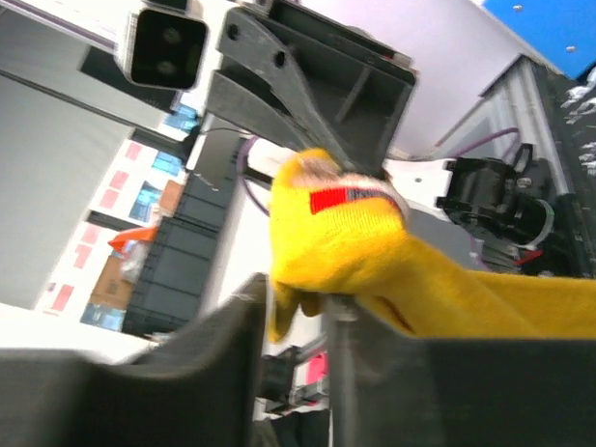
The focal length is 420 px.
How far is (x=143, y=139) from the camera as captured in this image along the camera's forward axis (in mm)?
2956

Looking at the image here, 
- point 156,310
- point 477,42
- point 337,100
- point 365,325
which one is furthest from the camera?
point 156,310

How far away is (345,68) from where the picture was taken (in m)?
0.207

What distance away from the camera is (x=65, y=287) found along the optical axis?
2.296 m

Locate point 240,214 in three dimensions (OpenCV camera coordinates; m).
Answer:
(-0.348, -0.052, 2.572)

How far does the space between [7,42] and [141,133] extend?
40.98 inches

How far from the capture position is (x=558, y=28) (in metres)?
0.518

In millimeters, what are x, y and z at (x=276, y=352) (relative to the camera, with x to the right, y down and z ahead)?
(-56, 353, 1140)

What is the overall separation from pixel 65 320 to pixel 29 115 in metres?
1.367

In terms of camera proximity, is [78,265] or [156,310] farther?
[78,265]

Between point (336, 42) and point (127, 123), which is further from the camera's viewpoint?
point (127, 123)

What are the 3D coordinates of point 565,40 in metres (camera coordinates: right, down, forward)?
(0.345, -0.237, 0.522)

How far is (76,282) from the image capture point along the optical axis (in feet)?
7.644

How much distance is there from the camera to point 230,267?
2.364m

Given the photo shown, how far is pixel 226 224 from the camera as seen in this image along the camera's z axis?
2.503 metres

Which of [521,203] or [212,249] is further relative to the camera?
[212,249]

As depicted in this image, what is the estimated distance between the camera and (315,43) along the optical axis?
8.13 inches

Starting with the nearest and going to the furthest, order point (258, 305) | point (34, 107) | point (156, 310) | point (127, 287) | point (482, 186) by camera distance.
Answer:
point (258, 305) → point (482, 186) → point (156, 310) → point (127, 287) → point (34, 107)

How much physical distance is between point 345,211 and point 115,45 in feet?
2.469

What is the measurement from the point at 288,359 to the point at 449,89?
2.460 feet

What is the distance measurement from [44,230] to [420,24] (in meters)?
2.403

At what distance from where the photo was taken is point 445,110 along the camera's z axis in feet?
2.566

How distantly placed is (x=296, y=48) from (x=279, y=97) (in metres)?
0.029
